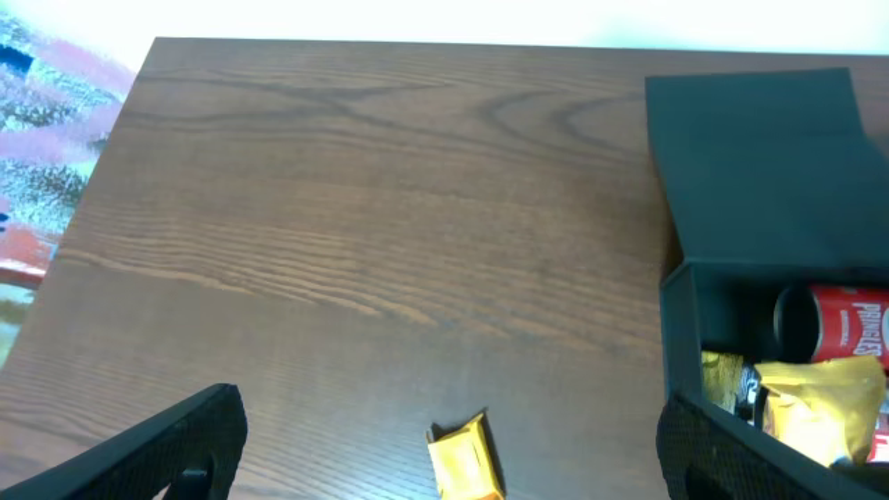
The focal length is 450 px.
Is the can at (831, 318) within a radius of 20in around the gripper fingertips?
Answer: yes
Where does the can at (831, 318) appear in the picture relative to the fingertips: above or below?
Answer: above
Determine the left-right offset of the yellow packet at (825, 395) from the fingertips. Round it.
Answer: right by 21cm
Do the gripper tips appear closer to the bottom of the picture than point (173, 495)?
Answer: no
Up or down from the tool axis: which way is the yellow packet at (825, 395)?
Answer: down
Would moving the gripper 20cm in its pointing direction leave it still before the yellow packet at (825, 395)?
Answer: no
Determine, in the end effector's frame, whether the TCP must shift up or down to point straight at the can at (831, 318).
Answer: down
